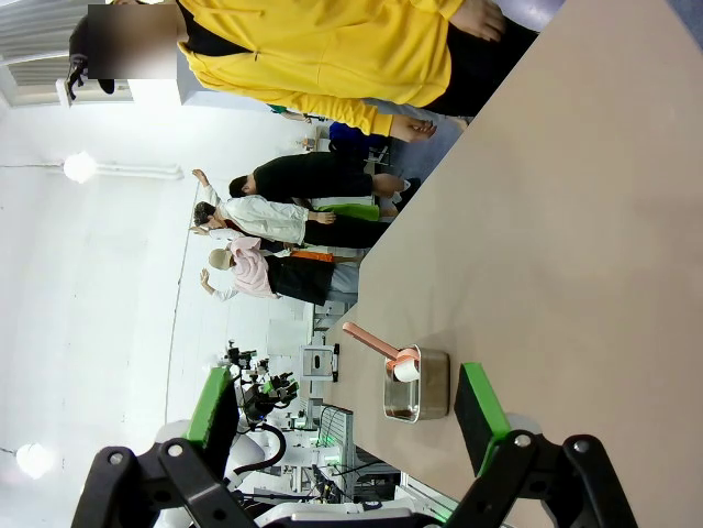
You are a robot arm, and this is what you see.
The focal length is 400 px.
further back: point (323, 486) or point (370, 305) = point (323, 486)
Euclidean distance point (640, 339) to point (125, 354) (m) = 5.0
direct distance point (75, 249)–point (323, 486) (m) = 4.3
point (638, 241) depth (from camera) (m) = 0.3
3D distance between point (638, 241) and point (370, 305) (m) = 0.9
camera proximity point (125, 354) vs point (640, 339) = point (640, 339)
